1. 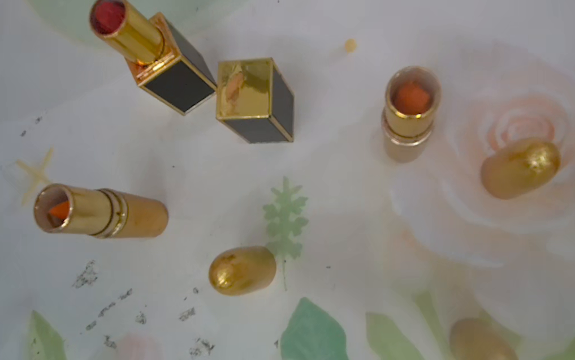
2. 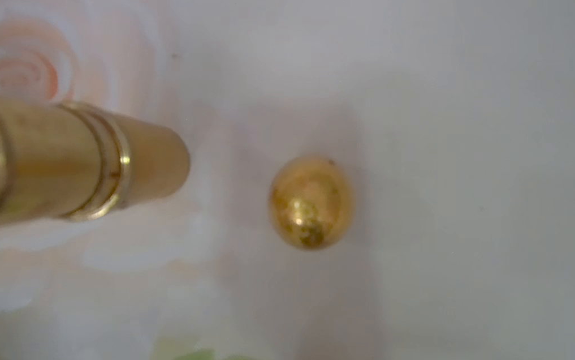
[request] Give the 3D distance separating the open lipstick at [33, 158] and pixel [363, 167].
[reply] 7.2 centimetres
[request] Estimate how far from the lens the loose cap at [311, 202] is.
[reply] 6.5 centimetres
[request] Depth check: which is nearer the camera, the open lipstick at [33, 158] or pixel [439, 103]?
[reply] The open lipstick at [33, 158]
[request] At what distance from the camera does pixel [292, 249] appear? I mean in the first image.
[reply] 17.8 centimetres
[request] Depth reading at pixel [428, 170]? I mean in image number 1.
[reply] 16.6 centimetres
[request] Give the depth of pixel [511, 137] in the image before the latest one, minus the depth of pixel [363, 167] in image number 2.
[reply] 5.9 centimetres
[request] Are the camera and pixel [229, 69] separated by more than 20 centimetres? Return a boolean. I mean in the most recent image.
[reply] False
